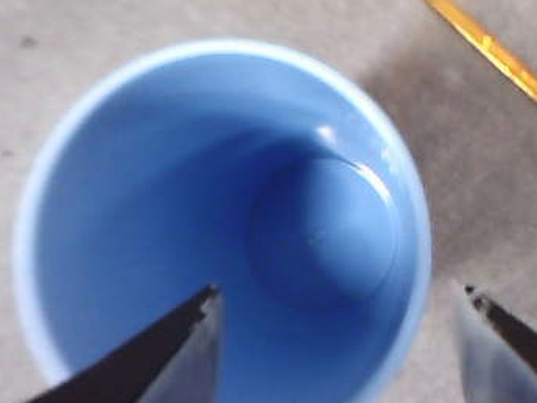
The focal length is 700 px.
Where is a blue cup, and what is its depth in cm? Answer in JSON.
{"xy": [224, 162], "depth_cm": 20.3}
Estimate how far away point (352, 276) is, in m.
0.236
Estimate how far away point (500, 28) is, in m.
0.236
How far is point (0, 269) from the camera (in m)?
0.256
